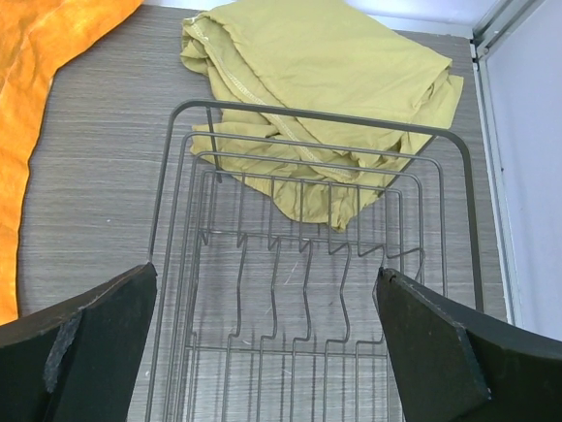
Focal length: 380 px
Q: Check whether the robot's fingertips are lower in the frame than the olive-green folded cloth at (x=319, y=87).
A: yes
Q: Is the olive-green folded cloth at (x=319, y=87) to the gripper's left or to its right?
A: right
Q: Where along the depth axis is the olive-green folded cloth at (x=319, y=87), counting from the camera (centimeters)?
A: 40.0
